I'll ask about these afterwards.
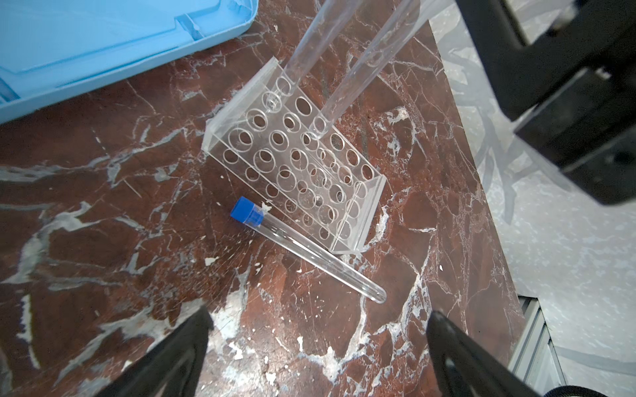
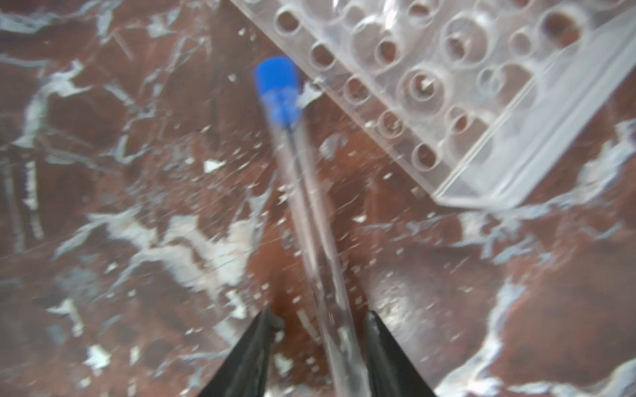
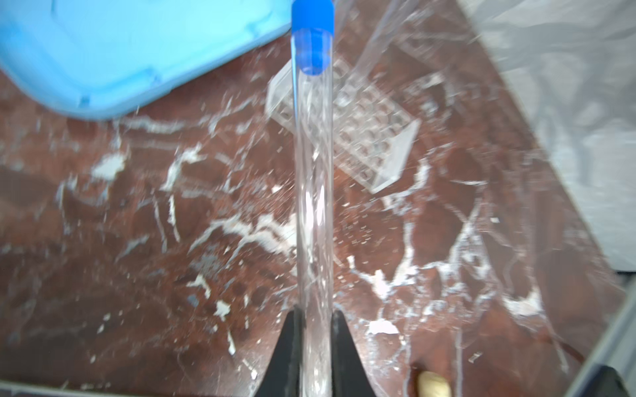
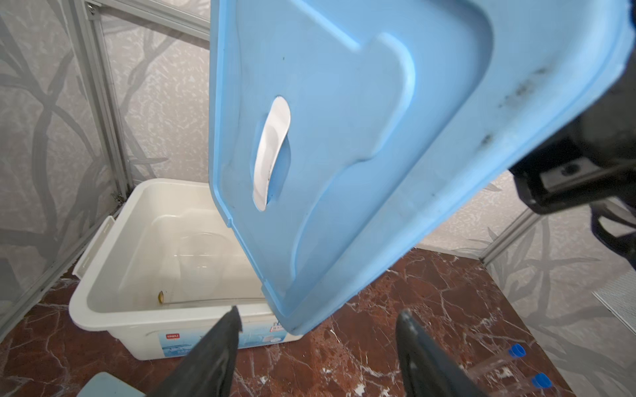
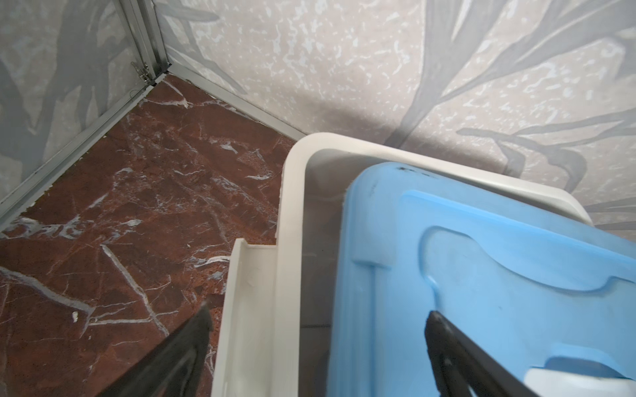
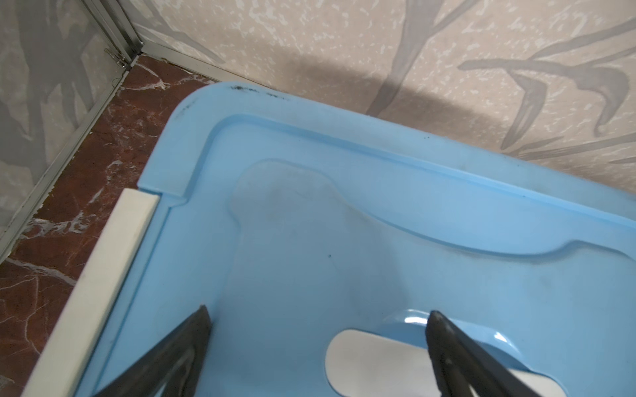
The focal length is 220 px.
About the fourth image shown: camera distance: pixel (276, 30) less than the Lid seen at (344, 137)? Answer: no
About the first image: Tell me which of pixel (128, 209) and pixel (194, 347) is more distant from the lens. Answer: Measured from the camera, the farther of pixel (128, 209) and pixel (194, 347) is pixel (128, 209).
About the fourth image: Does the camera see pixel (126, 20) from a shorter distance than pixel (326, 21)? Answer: no
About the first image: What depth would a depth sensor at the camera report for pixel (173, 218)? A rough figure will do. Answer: The depth at pixel (173, 218) is 0.14 m.
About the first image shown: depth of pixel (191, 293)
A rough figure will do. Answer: The range from the camera to pixel (191, 293) is 0.14 m.
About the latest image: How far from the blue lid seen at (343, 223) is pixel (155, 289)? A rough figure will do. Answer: Measured in 3D, the distance from pixel (155, 289) to the blue lid seen at (343, 223) is 0.09 m.
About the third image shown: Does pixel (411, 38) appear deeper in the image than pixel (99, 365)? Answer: yes
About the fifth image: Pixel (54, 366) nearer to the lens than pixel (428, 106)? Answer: yes
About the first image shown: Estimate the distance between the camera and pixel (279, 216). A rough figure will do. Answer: From the lens, pixel (279, 216) is about 0.18 m away.
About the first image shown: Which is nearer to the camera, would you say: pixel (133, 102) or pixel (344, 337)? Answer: Depth-wise, of pixel (133, 102) and pixel (344, 337), the nearer is pixel (133, 102).
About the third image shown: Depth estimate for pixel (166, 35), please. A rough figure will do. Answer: The distance between the lens and pixel (166, 35) is 0.20 m.
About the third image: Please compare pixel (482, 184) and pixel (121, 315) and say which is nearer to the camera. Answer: In the comparison between pixel (482, 184) and pixel (121, 315), the closer to the camera is pixel (121, 315).
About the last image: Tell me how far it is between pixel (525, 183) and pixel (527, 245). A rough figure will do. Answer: The vector from pixel (525, 183) to pixel (527, 245) has a length of 0.03 m.
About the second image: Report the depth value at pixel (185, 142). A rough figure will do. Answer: Pixel (185, 142) appears at a camera distance of 0.10 m.
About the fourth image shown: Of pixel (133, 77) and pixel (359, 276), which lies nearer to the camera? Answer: From the camera's viewpoint, the closer of pixel (133, 77) and pixel (359, 276) is pixel (359, 276).
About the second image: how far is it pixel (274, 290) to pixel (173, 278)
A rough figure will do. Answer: The real-world distance between pixel (274, 290) and pixel (173, 278) is approximately 0.04 m.
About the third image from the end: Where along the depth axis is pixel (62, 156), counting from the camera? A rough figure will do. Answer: The camera is separated from pixel (62, 156) by 0.42 m.
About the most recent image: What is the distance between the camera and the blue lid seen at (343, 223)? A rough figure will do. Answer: The distance from the camera to the blue lid seen at (343, 223) is 0.12 m.
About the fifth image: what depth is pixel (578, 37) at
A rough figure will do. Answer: Seen from the camera, pixel (578, 37) lies at a depth of 0.20 m.
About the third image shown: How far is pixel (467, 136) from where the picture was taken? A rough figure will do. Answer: Measured from the camera, pixel (467, 136) is 0.31 m away.
